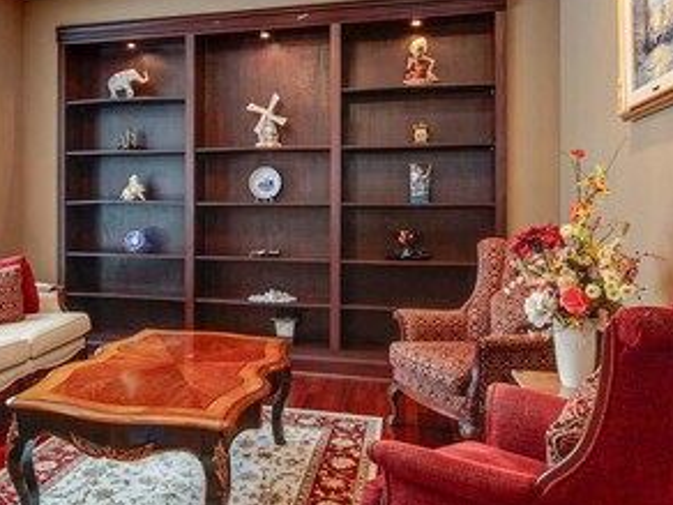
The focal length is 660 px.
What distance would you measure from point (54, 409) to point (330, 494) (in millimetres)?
1251

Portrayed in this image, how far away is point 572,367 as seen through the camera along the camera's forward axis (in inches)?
103

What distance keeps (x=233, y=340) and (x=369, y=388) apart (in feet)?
4.54

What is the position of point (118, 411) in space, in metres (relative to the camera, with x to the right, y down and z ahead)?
(-0.77, 0.55, 2.23)

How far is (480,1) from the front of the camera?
4.59m

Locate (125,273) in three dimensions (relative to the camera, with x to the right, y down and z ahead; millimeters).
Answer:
(-1792, 178, 5330)

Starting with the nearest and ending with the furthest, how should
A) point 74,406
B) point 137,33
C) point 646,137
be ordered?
point 74,406
point 646,137
point 137,33

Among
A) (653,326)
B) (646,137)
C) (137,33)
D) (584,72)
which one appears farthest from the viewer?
(137,33)

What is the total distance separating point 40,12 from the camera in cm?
501

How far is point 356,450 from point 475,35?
3.06 m

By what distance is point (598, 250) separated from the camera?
255 centimetres

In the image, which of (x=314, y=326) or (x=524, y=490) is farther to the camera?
(x=314, y=326)

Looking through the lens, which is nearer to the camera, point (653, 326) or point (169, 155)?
point (653, 326)

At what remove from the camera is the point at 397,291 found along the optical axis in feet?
16.7

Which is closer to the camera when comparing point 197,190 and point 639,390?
point 639,390

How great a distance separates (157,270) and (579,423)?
4.14 m

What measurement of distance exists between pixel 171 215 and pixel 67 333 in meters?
1.53

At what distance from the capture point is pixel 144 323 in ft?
17.5

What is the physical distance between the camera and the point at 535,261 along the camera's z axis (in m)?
2.65

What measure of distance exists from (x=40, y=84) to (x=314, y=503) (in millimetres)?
4055

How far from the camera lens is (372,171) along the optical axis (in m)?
5.02

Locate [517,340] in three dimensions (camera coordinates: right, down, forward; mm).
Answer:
(765, 377, 3201)

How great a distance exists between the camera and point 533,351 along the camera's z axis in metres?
3.20
